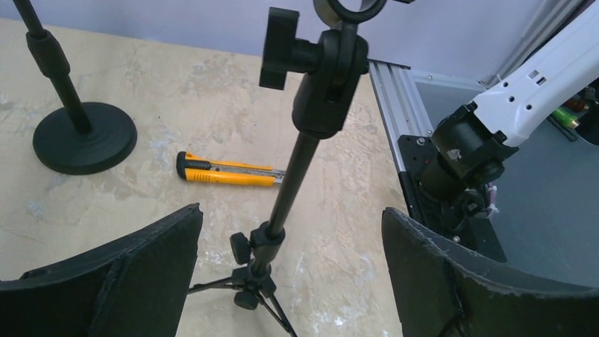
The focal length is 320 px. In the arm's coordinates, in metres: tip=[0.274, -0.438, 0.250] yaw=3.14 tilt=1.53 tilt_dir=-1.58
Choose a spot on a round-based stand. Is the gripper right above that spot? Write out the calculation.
Round-based stand: at (74, 153)
Where the gripper would land: (258, 326)
Gap right in the image: about -0.233 m
Gap up in the image: about 0.170 m
Image right, in the arm's axes = (cos(yaw), sin(yaw)) = (cos(3.14), sin(3.14)) = (-1.000, 0.002)
Image up, in the arm's axes = (-sin(yaw), cos(yaw)) = (-0.002, -1.000)
Move = gap right * image right + gap up * image up = -0.233 * (-1.000, 0.002) + 0.170 * (-0.002, -1.000) = (0.233, -0.170) m
Target = tip + move = (0.274, -0.438) + (0.233, -0.170) = (0.507, -0.608) m
Distance to move = sqrt(0.233^2 + (-0.170)^2) = 0.288 m
Lined up (within 0.02 m)? 0.288 >= 0.02, so no
